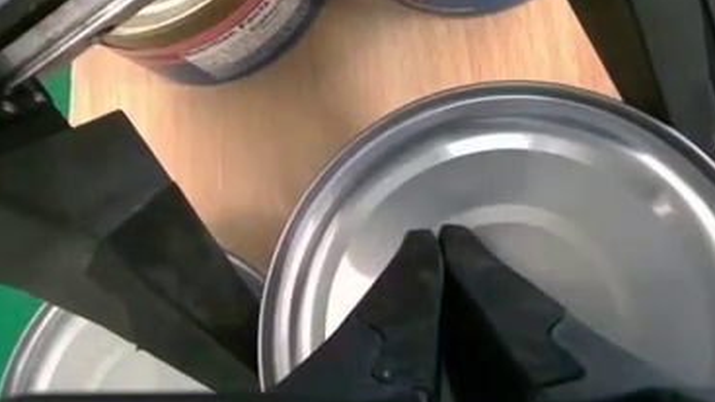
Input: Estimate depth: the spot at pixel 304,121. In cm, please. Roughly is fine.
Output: 19 centimetres.
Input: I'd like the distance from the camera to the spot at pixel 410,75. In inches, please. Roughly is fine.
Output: 7 inches.
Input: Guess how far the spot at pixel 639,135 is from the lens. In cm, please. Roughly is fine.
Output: 11 centimetres.
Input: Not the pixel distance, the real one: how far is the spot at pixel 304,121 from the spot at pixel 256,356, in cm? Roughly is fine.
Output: 8 centimetres.
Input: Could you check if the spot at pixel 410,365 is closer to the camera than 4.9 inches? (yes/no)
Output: Yes.
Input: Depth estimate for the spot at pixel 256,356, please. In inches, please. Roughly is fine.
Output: 5 inches.
